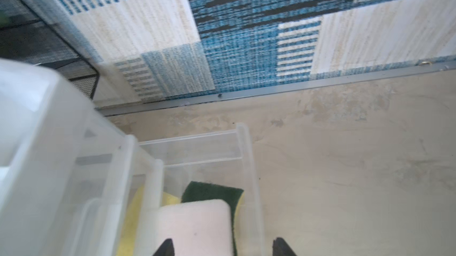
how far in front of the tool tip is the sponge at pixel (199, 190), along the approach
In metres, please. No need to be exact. 0.11 m
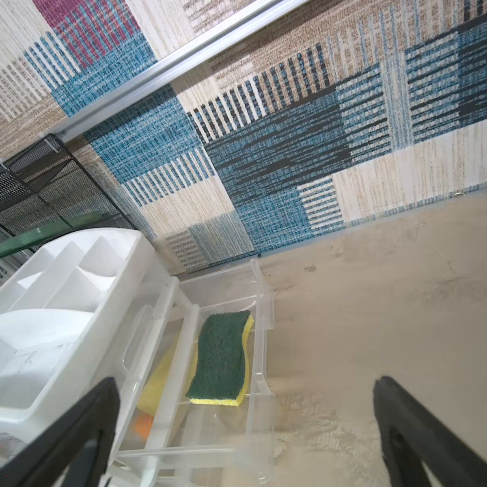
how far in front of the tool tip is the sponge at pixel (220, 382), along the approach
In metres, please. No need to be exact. 0.16 m
